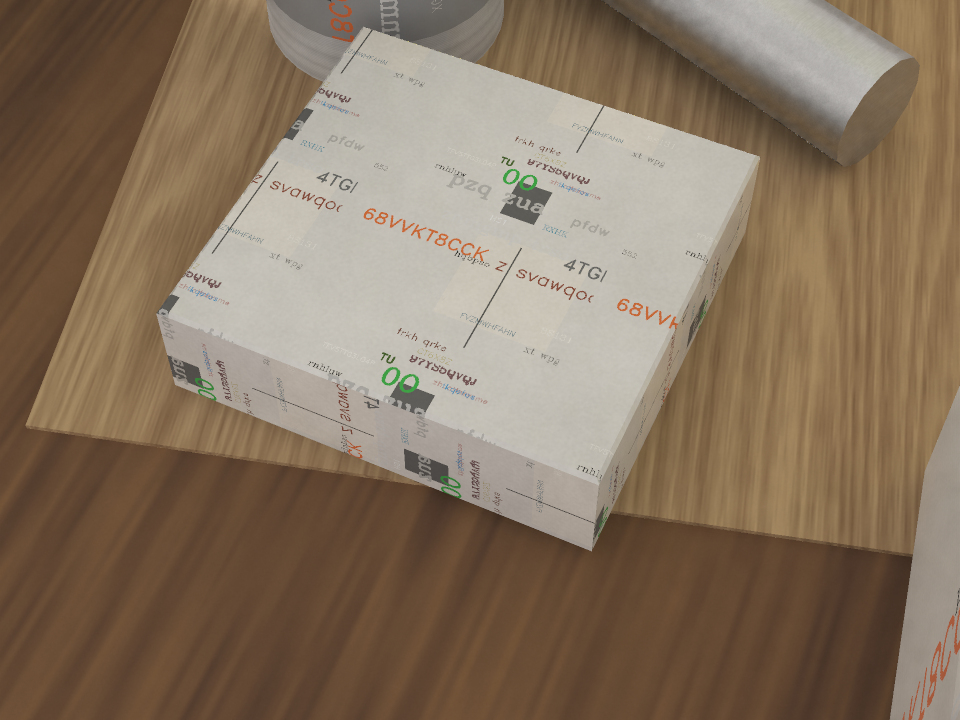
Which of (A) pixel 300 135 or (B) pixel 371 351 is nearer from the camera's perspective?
(B) pixel 371 351

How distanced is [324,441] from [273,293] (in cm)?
3.0

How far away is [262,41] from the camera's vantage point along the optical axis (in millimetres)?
384

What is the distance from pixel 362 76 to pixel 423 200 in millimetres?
36

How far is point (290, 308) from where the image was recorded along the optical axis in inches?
12.12

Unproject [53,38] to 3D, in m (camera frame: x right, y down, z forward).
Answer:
(-0.099, -0.075, 0.386)

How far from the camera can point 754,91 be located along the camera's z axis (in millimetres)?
358

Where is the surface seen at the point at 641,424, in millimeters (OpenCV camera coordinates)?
(30, 12, 308)

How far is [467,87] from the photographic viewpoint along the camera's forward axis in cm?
34.1

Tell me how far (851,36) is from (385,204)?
0.347ft

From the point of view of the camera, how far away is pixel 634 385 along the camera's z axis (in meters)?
0.298

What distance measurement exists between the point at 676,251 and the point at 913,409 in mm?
57

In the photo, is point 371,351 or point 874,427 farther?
point 874,427

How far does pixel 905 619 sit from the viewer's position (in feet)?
0.968

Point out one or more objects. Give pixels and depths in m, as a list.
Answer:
- box [464,281]: 0.312 m

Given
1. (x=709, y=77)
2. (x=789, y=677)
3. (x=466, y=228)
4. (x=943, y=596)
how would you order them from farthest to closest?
(x=709, y=77) → (x=466, y=228) → (x=789, y=677) → (x=943, y=596)

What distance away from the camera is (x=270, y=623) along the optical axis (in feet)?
0.982

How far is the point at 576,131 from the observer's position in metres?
0.334
